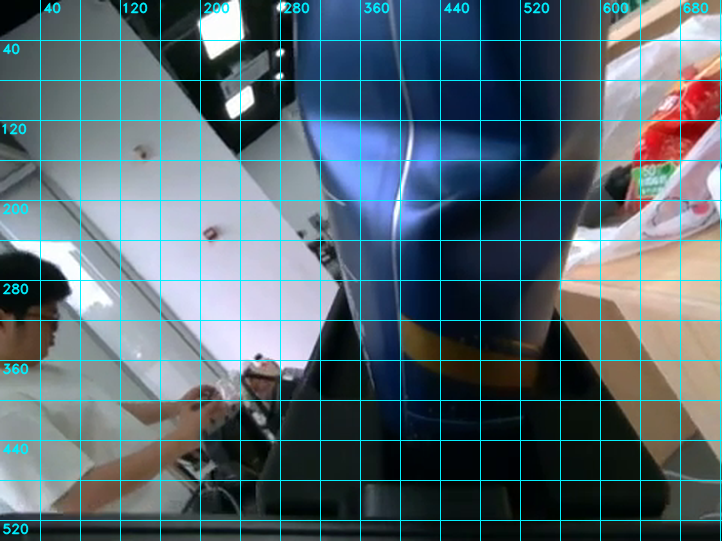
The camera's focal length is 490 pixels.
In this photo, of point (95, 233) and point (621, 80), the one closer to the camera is point (621, 80).
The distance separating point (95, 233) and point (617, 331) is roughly 3.49 m.
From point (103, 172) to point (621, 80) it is 3.71 m.
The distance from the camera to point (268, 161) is 5.12 m.
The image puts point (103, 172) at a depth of 3.60 m.
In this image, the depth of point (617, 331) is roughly 1.26 m.
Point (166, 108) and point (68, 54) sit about 0.70 m from each other.
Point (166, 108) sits 3.64 m from the camera.
